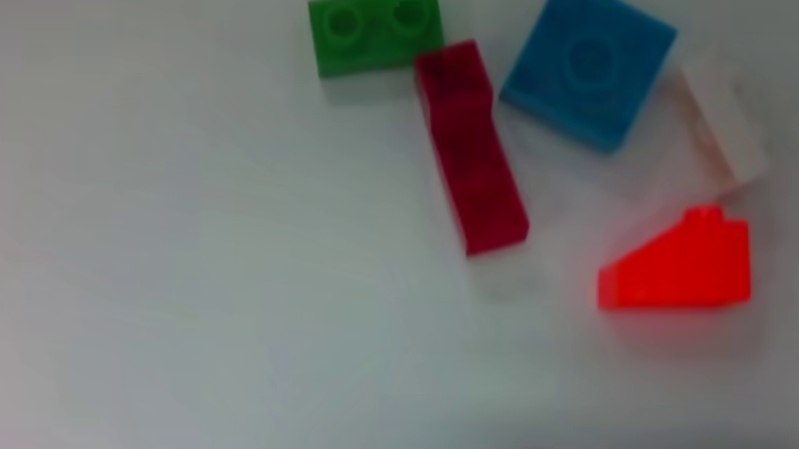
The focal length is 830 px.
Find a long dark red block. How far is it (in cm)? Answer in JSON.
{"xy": [473, 149], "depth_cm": 20.4}
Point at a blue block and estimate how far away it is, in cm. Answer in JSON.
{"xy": [588, 67], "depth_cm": 20.5}
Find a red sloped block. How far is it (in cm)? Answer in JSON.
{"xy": [678, 265], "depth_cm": 20.2}
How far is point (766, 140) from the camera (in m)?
0.214
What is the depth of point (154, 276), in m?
0.208
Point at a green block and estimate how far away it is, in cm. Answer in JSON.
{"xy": [375, 31], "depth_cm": 20.6}
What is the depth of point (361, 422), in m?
0.208
